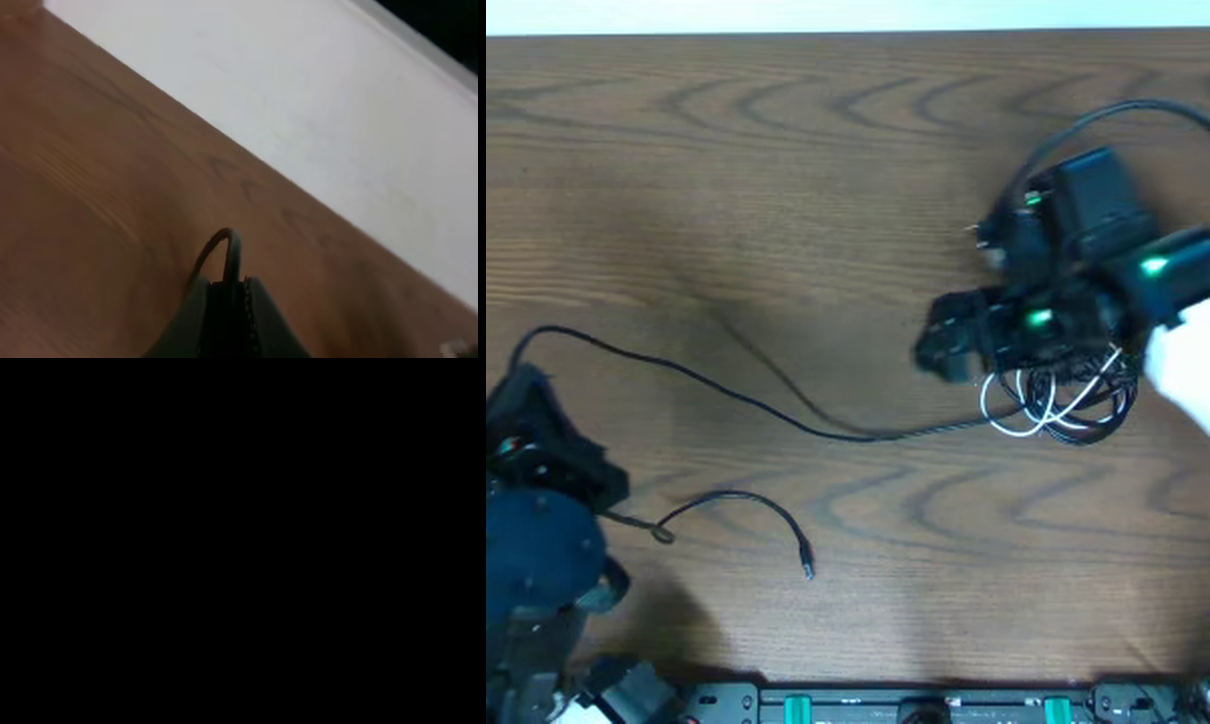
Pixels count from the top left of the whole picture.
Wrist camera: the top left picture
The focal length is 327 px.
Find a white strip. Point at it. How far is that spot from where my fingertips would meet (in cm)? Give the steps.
Where the fingertips would meet: pixel (225, 296), depth ≈ 9.5 cm
White strip: pixel (357, 131), depth ≈ 64.3 cm
Forward = object depth − fingertip depth = 64.3 − 9.5 = 54.8 cm
Right of the fingertips ≈ 25.5 cm
Down from the fingertips ≈ -13.1 cm
Distance = √(forward² + right² + down²) = √(54.8² + 25.5² + (-13.1)²) = 61.8 cm
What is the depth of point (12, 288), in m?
0.401
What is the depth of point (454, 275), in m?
0.762
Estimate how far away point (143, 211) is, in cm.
55.0
